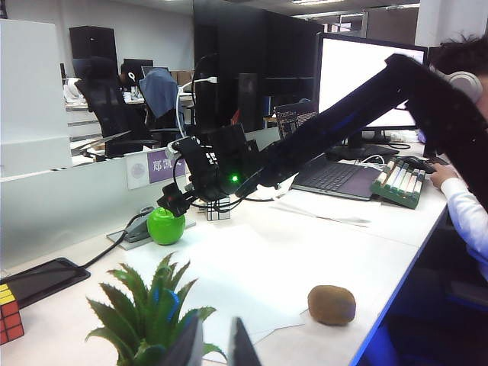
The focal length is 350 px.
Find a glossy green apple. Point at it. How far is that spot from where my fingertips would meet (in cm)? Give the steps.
Where the fingertips would meet: at (216, 322), depth ≈ 9.5 cm
Glossy green apple: at (165, 228), depth ≈ 71.1 cm
Ahead = object depth - fingertip depth = 71.1 - 9.5 = 61.6 cm
Right of the fingertips ≈ -16.6 cm
Down from the fingertips ≈ 5.3 cm
Total distance = sqrt(ahead^2 + right^2 + down^2) = sqrt(61.6^2 + (-16.6)^2 + 5.3^2) = 64.0 cm
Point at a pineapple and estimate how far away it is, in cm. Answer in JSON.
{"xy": [141, 327], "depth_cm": 24.2}
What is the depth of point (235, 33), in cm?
122.2
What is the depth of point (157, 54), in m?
6.049
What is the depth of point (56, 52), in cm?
76.8
